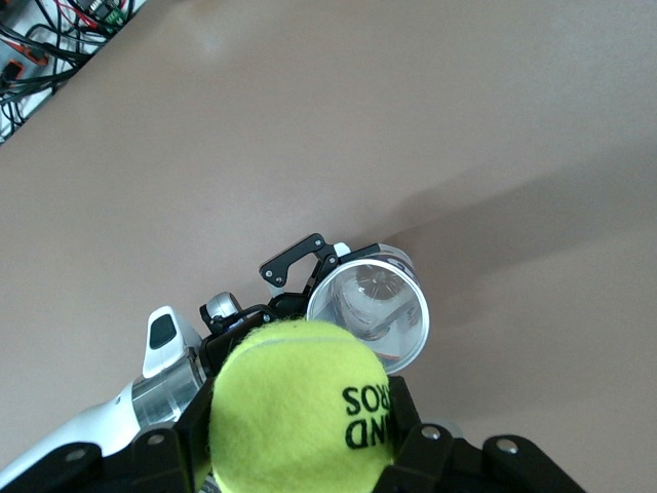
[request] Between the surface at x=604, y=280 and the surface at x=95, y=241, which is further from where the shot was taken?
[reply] the surface at x=95, y=241
